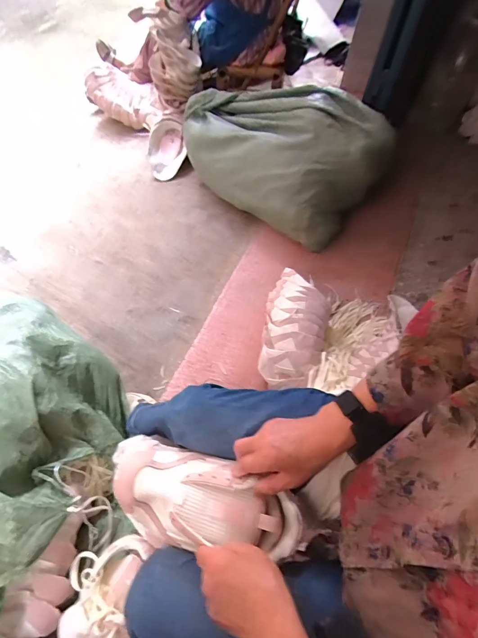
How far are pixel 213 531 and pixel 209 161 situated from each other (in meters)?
1.234

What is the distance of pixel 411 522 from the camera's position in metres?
0.305

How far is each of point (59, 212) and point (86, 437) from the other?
39.60 inches

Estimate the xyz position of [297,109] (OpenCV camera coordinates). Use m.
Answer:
(0.182, -0.655, 1.063)

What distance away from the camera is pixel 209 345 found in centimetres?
101.9

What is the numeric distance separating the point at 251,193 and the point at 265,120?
241 mm

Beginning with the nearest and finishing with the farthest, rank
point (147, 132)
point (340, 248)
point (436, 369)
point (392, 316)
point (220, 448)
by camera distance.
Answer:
point (436, 369) → point (220, 448) → point (392, 316) → point (340, 248) → point (147, 132)

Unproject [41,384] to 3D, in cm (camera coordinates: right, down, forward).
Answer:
(-40.4, 13.4, 69.7)

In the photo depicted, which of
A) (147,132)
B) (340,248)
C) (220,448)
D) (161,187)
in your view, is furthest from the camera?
(147,132)

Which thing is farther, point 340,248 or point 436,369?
point 340,248

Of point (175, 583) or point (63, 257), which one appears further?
point (63, 257)

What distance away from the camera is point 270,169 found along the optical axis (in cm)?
106.7

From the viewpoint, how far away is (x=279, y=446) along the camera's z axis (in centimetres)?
37.5

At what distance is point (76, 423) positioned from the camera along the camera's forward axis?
0.728 m

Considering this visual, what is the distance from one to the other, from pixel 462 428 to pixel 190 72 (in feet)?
5.223

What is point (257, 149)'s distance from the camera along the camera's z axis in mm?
1047

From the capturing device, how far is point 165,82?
138.4 cm

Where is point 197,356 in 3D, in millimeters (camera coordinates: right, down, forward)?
(-121, 110, 998)

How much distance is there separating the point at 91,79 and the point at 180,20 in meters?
0.527

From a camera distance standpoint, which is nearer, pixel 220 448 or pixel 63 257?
pixel 220 448

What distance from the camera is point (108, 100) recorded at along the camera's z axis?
1604 millimetres

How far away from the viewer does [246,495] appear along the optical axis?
0.413 metres

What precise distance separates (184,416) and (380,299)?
881 millimetres
